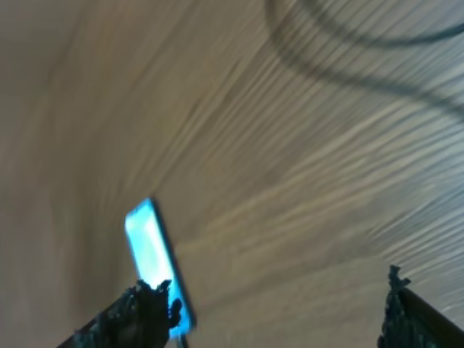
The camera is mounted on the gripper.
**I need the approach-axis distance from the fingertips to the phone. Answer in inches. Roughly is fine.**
13

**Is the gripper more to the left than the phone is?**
nope

